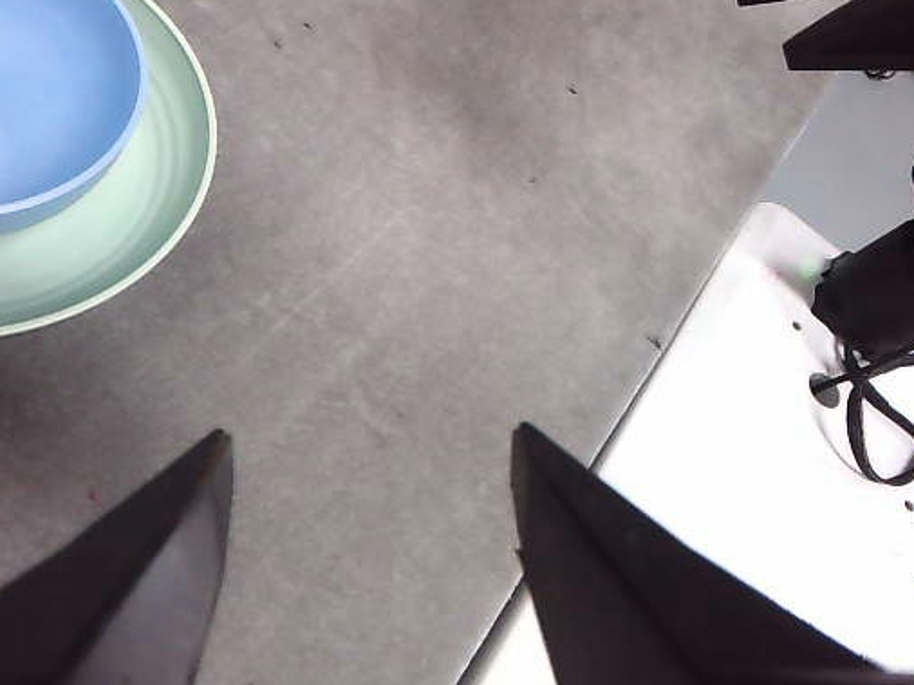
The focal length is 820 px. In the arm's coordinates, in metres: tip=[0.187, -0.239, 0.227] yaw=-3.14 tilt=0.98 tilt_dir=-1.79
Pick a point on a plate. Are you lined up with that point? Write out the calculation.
Plate: pixel (127, 226)
Going straight down, the gripper lands at: (203, 652)
Offset right in the picture ≈ -0.050 m
Offset up in the picture ≈ 0.135 m
Picture right, in the arm's axes = (cos(yaw), sin(yaw)) = (cos(-3.14), sin(-3.14)) = (-1.000, -0.002)
Picture up, in the arm's axes = (-sin(yaw), cos(yaw)) = (0.002, -1.000)
Move = offset right × picture right + offset up × picture up = -0.050 × (-1.000, -0.002) + 0.135 × (0.002, -1.000) = (0.050, -0.135) m
Target = tip + move = (0.187, -0.239) + (0.050, -0.135) = (0.237, -0.374) m
Length of the move = √(0.050² + (-0.135)²) = 0.144 m
Lined up (within 0.02 m)? 0.144 ≥ 0.02, so no
